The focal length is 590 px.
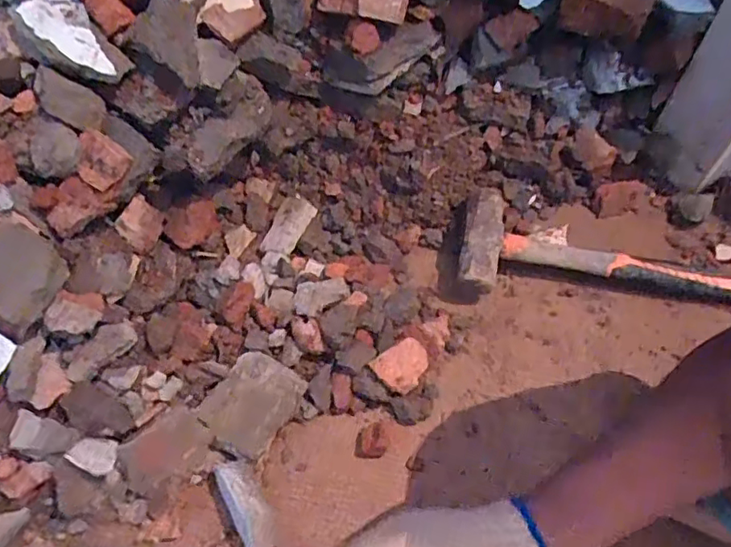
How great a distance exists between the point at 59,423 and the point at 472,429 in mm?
382

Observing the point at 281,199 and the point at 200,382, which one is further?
the point at 281,199

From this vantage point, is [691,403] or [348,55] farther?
[348,55]

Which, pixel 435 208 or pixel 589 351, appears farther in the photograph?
pixel 435 208

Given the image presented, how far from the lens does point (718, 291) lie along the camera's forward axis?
2.082ft

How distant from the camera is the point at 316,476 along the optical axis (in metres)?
0.548

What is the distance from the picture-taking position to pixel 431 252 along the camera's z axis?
685mm

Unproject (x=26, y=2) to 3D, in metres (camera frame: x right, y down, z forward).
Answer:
(-0.303, -0.243, 0.525)

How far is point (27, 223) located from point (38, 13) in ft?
0.618

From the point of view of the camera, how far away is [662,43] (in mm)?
641

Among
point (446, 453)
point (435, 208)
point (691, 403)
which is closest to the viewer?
point (691, 403)

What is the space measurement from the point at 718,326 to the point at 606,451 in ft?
0.992

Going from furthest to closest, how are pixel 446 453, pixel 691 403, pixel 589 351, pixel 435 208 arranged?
pixel 435 208, pixel 589 351, pixel 446 453, pixel 691 403

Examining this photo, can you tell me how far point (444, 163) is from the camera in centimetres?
69.0

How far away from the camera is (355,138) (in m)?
0.675

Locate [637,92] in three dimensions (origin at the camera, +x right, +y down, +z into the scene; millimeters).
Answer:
(320, -214, 693)

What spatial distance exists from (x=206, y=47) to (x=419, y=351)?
35.6 cm

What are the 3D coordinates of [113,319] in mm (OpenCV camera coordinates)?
(-232, 43, 543)

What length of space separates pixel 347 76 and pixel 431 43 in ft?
0.352

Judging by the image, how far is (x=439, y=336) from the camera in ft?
1.981

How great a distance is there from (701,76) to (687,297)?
0.238 meters

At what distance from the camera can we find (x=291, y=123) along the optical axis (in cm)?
65.4

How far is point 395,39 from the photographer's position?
2.039 feet
